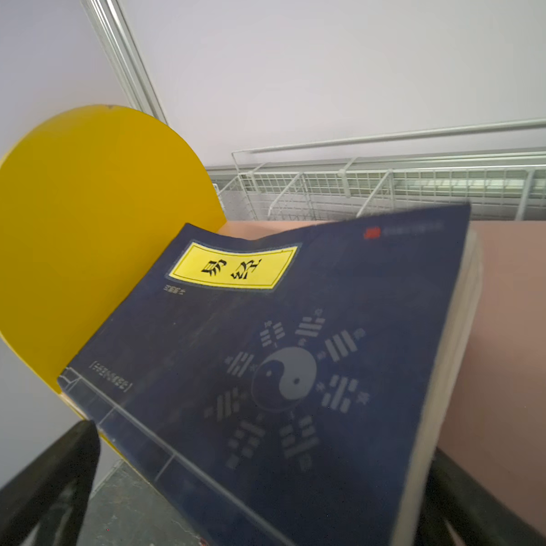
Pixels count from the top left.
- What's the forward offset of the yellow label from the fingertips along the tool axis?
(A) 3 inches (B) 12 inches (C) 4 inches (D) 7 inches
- (C) 4 inches
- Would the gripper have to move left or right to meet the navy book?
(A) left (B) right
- (B) right
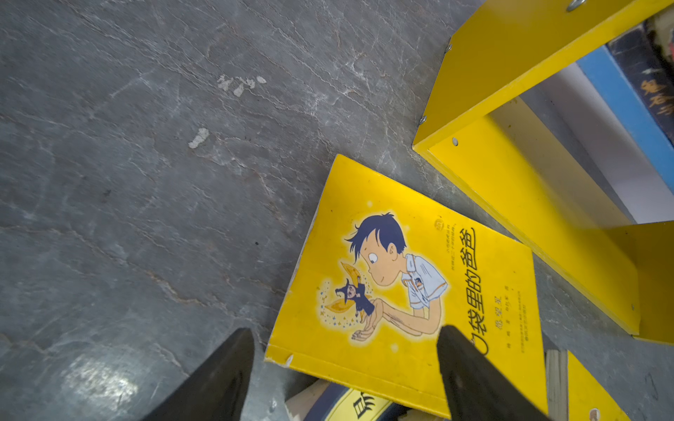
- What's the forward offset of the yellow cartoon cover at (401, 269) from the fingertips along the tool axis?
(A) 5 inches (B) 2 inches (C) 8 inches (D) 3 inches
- (D) 3 inches
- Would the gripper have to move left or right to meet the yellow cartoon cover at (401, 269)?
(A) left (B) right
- (B) right
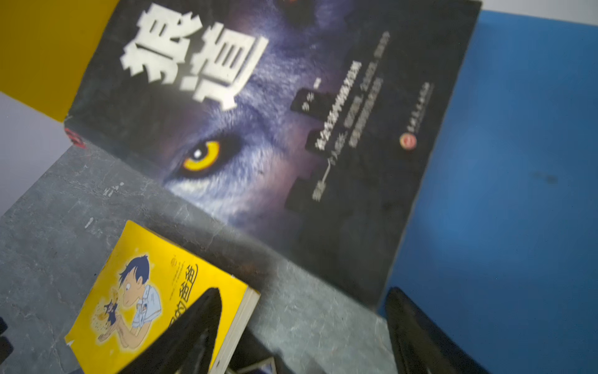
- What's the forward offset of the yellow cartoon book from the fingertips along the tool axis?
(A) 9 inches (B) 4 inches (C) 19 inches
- (B) 4 inches
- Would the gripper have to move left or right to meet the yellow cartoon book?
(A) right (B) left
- (B) left
